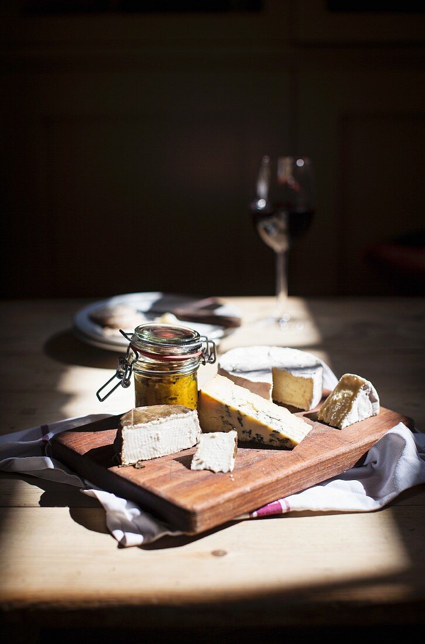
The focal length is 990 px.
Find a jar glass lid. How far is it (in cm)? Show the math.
Position in the image: (166, 337)
Edge pixels: (133, 334), (201, 340)
Span in the image = √((201 - 133)² + (340 - 334)²) = 68 px
Real span ≈ 6.6 cm
Depth = focal length · real span / span in the image = 990 · 6.6 / 68 = 96.1 cm
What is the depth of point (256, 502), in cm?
84.0
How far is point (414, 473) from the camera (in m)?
0.892
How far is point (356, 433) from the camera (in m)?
0.951
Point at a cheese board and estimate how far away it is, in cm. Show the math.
Position in the image: (221, 489)
Edge pixels: (54, 456), (412, 427)
Span in the image = √((412 - 54)² + (456 - 427)²) = 359 px
Real span ≈ 31.5 cm
Depth = focal length · real span / span in the image = 990 · 31.5 / 359 = 86.9 cm
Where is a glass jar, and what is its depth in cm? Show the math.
Position in the image: (163, 364)
Edge pixels: (97, 393), (213, 342)
Span in the image = √((213 - 97)² + (393 - 342)²) = 127 px
Real span ≈ 12.2 cm
Depth = focal length · real span / span in the image = 990 · 12.2 / 127 = 95.1 cm
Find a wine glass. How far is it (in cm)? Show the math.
Position in the image: (282, 218)
Edge pixels: (277, 324), (285, 157)
Span in the image = √((285 - 277)² + (324 - 157)²) = 167 px
Real span ≈ 23.9 cm
Depth = focal length · real span / span in the image = 990 · 23.9 / 167 = 141.7 cm
